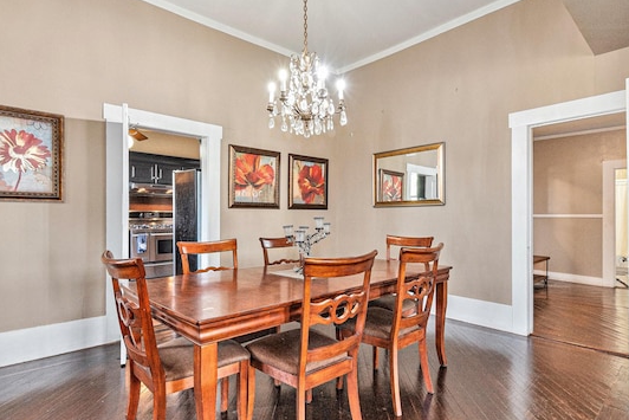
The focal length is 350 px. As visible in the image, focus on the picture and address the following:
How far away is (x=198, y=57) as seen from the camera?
4001 mm

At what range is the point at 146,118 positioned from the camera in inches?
139

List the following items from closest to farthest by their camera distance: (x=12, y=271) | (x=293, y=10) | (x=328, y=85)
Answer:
(x=12, y=271)
(x=293, y=10)
(x=328, y=85)

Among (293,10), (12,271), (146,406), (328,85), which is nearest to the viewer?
(146,406)

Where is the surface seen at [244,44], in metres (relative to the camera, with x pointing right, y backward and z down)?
(-0.88, -4.42, -2.07)

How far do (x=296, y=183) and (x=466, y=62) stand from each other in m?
2.55

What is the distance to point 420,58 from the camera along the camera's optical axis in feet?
14.7

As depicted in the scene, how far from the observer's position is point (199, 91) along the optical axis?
401 cm

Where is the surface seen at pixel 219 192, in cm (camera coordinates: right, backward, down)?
(-112, -414, -21)

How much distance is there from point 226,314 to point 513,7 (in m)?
4.12

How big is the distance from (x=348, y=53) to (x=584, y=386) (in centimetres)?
441

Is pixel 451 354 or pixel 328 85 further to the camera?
pixel 328 85

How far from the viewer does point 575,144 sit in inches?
254

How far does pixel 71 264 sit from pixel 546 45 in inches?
194

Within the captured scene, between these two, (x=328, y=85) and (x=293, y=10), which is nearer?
(x=293, y=10)

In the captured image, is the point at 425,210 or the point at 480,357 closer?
the point at 480,357

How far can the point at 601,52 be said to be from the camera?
3171 millimetres

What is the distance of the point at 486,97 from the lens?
3922 millimetres

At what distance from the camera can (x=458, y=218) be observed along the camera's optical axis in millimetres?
4136

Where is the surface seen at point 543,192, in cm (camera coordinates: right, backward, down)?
(434, -682, -34)

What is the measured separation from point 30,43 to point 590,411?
16.1 feet

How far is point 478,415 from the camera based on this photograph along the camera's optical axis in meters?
2.15

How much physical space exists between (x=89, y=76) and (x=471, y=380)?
4106 millimetres
